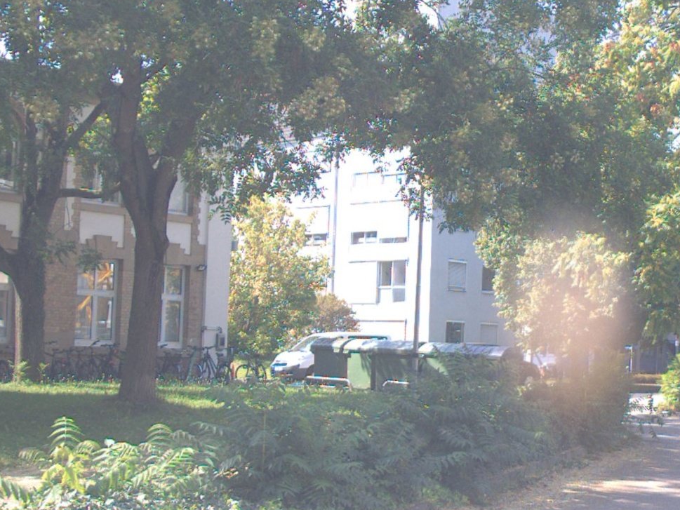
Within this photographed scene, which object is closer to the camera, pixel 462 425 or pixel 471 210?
pixel 462 425

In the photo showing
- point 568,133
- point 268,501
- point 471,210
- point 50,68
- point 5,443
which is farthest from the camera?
point 568,133

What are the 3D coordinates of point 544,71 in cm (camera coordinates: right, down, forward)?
(297, -254, 1641)

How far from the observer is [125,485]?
269 inches

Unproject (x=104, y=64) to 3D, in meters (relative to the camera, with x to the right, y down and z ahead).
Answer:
(-1.81, -1.40, 9.04)

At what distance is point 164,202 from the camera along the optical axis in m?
17.4

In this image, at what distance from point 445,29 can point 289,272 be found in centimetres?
3699

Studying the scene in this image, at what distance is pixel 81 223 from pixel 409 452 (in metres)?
23.3

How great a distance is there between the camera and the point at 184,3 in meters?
9.83

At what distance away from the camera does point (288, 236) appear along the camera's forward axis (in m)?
52.8

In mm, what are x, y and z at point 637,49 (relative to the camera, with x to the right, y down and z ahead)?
(6848, -4532, 25798)

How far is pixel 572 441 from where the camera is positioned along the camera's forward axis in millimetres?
15180

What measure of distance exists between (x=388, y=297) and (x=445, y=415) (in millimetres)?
50731

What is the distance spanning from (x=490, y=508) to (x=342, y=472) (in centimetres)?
243

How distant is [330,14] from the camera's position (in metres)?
9.84

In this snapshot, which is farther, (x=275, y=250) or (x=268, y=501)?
(x=275, y=250)

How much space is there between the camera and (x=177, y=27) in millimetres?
9578

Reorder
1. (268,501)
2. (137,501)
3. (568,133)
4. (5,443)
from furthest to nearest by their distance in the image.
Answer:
(568,133) > (5,443) > (268,501) > (137,501)

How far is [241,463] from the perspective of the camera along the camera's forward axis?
27.5 feet

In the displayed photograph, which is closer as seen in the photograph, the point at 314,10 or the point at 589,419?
the point at 314,10

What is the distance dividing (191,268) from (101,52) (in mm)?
24011

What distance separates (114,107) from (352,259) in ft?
158

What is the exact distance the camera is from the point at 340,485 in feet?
27.0
